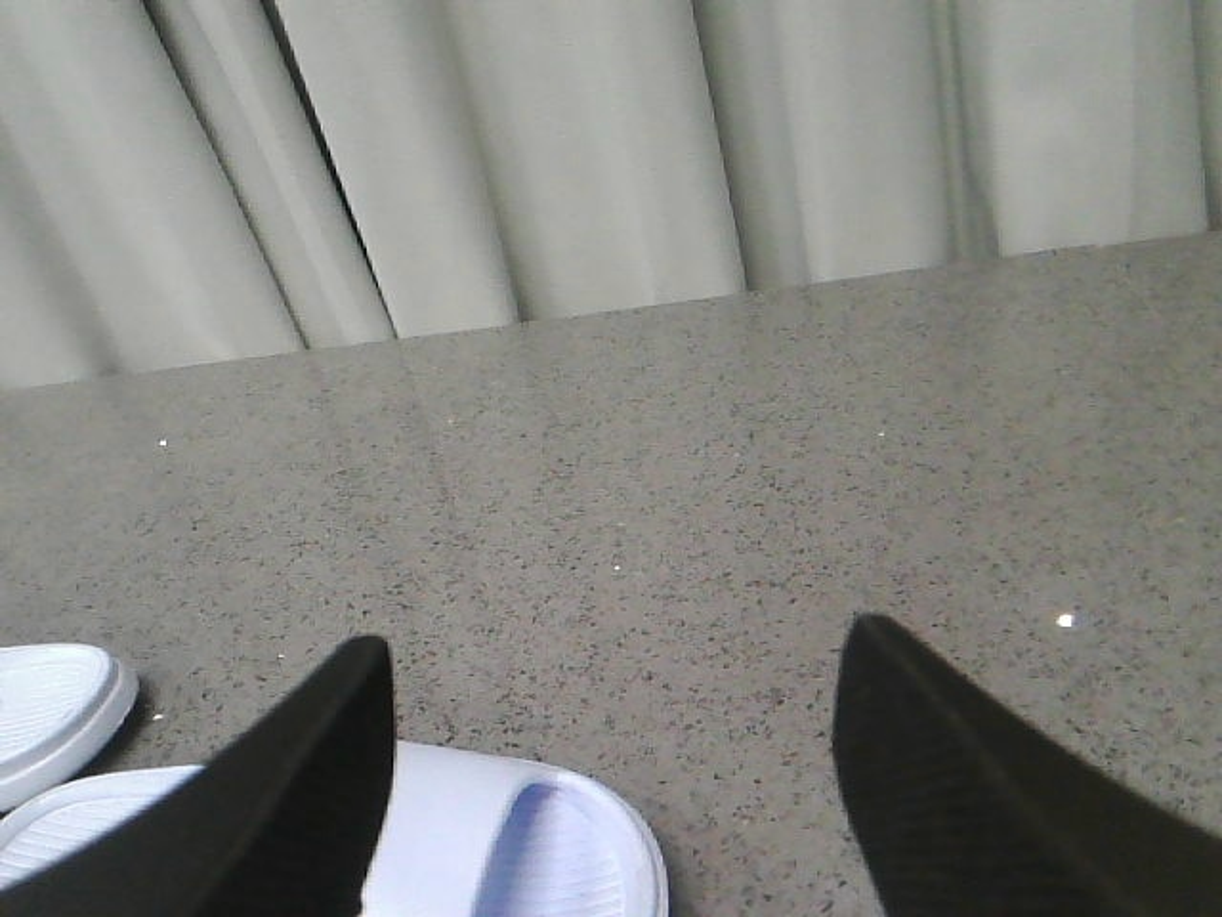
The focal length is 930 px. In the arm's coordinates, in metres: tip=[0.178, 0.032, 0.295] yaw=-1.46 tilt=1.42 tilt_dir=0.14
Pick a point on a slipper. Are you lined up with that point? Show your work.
Slipper: at (65, 692)
Where the gripper would land, going straight down: below the image
Error right in the image: about -0.258 m
Error up in the image: about 0.202 m
Image right, in the arm's axes = (cos(yaw), sin(yaw)) = (cos(-1.46), sin(-1.46)) = (0.111, -0.994)
Image up, in the arm's axes = (-sin(yaw), cos(yaw)) = (0.994, 0.111)
Move = error right * image right + error up * image up = -0.258 * (0.111, -0.994) + 0.202 * (0.994, 0.111) = (0.172, 0.279) m
New position = tip + move = (0.178, 0.032) + (0.172, 0.279) = (0.350, 0.311) m
Distance to move = sqrt(0.172^2 + 0.279^2) = 0.328 m
Lined up (within 0.02 m)? 0.328 >= 0.02, so no
